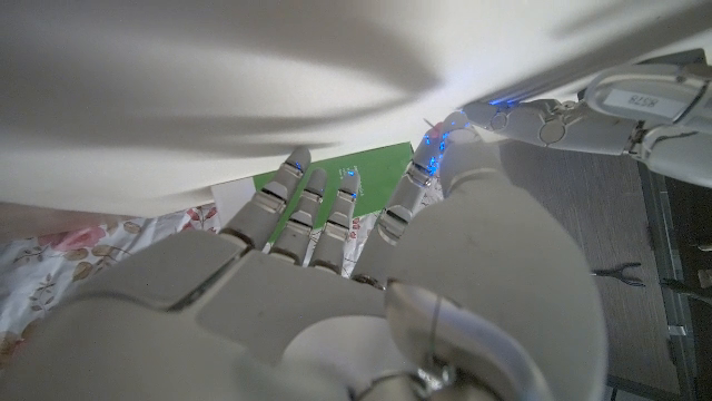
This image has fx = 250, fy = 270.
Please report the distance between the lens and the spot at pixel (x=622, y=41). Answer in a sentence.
Along the camera's viewing axis, the spot at pixel (x=622, y=41) is 0.144 m out.
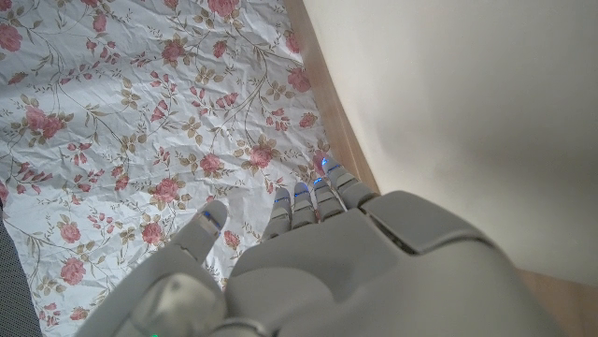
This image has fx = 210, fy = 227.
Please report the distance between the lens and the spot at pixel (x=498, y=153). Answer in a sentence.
Along the camera's viewing axis, the spot at pixel (x=498, y=153) is 0.104 m out.
